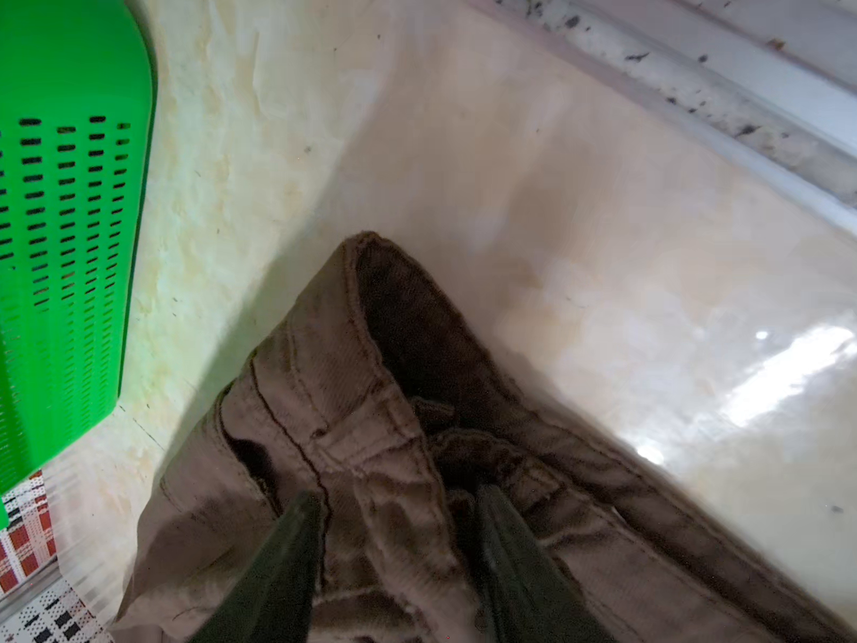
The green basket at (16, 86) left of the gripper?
Yes

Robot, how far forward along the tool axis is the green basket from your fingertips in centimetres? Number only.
7.8

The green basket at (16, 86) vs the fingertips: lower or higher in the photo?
Higher

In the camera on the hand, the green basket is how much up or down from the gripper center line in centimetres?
up 9.8

